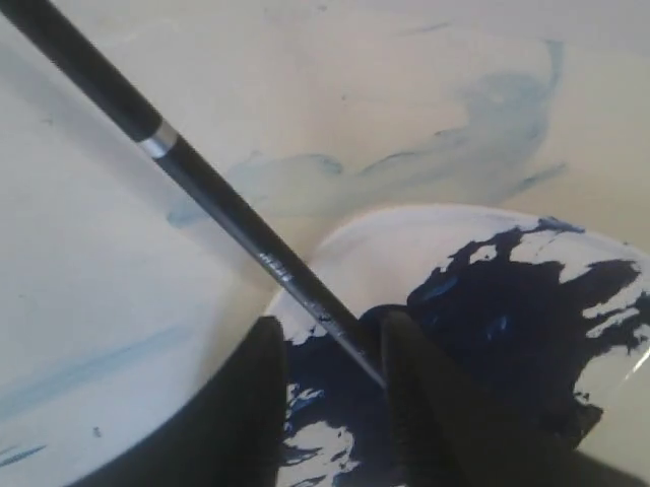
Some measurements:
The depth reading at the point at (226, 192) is 15 centimeters.
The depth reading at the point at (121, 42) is 15 centimeters.
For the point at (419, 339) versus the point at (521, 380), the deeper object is the point at (521, 380).
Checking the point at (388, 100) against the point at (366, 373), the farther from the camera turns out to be the point at (366, 373).
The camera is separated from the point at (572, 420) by 34 centimeters.
